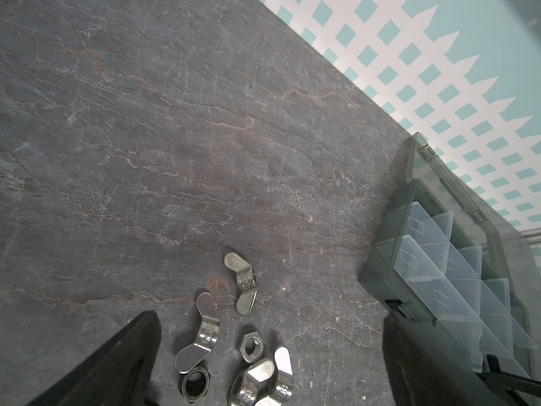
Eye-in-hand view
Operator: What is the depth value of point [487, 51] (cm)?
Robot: Roughly 41cm from the viewpoint.
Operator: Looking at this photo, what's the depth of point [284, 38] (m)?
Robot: About 0.41m from the camera.
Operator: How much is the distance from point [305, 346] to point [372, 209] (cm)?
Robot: About 22cm, straight-line.
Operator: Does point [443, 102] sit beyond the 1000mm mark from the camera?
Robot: Nope
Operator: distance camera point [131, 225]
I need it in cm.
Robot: 20cm.
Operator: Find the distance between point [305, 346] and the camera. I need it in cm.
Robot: Close to 24cm.
